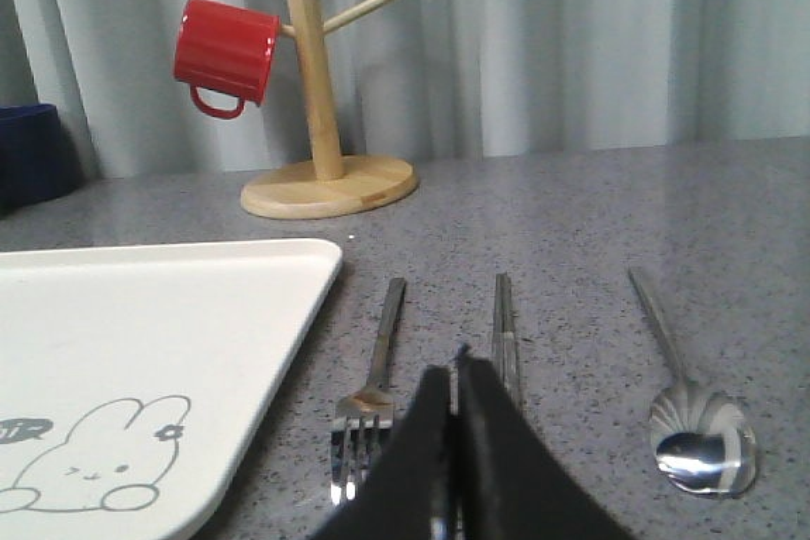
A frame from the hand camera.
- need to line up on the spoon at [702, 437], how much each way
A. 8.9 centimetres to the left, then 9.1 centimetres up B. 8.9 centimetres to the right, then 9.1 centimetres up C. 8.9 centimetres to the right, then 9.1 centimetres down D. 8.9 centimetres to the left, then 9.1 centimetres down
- C.
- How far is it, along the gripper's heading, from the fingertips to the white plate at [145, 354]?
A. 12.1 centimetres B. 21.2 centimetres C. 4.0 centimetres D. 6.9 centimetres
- B.
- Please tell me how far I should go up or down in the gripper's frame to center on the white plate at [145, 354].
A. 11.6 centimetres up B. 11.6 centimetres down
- B.
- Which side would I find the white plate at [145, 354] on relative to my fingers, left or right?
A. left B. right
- A.
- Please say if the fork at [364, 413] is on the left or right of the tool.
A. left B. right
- A.
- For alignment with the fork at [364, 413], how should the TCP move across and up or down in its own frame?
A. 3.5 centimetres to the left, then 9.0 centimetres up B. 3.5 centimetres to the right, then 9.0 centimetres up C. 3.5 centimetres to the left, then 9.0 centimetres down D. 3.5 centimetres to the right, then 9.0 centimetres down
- C.
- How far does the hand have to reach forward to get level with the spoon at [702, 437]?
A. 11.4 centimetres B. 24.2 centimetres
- A.
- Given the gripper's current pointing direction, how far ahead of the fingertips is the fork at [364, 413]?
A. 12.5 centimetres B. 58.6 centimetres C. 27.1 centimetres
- A.
